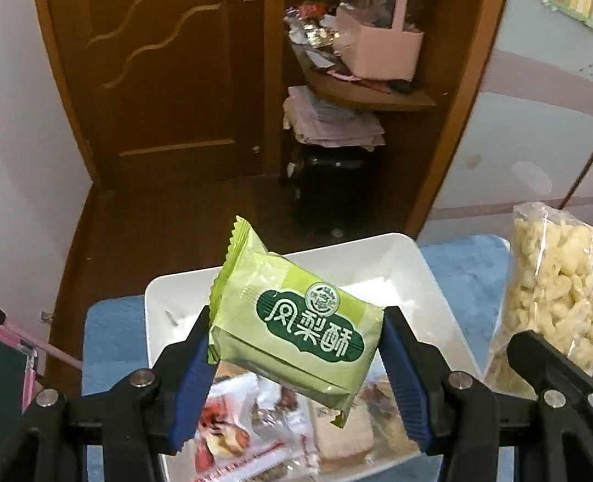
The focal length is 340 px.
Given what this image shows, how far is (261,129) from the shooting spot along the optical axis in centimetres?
139.0

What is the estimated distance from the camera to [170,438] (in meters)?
0.064

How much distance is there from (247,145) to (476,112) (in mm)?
992

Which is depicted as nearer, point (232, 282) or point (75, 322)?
point (232, 282)

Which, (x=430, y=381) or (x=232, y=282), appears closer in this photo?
(x=430, y=381)

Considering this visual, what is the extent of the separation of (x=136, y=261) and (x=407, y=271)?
112.4 centimetres

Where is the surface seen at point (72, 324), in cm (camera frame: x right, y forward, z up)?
(-82.7, 102.1, -31.8)

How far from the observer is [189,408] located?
0.262 feet

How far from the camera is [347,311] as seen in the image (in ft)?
0.358

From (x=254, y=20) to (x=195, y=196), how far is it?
0.797m

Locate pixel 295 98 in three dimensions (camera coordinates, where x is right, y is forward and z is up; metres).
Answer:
(-0.002, 1.125, 0.505)

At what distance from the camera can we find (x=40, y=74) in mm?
849

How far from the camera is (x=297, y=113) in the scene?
3.478 ft

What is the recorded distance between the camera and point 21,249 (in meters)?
0.807

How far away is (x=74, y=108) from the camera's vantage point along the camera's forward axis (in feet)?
3.586

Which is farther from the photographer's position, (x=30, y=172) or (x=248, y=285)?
(x=30, y=172)

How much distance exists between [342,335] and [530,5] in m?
0.818
